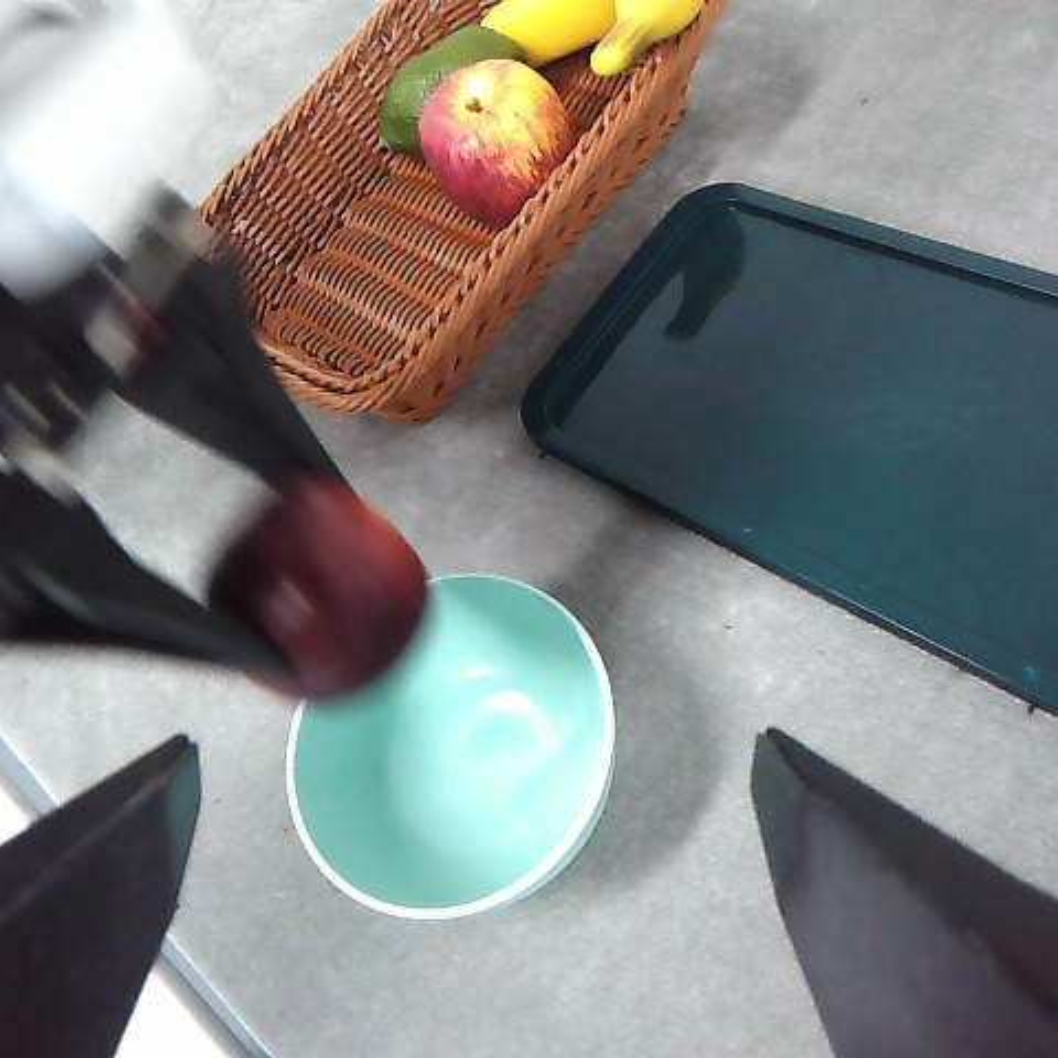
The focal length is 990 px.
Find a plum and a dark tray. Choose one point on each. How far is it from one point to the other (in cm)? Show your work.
Plum: pixel (331, 587), depth ~ 23.1 cm
Dark tray: pixel (876, 428), depth ~ 39.6 cm
Offset in the image plane ~ 20.0 cm
Depth offset = 39.6 - 23.1 = 16.5 cm
Distance = sqrt(offset in the image plane**2 + depth offset**2) = sqrt(20.0**2 + 16.5**2) = 25.9 cm
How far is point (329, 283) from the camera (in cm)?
54.9
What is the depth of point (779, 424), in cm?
41.3
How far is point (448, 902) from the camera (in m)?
0.327
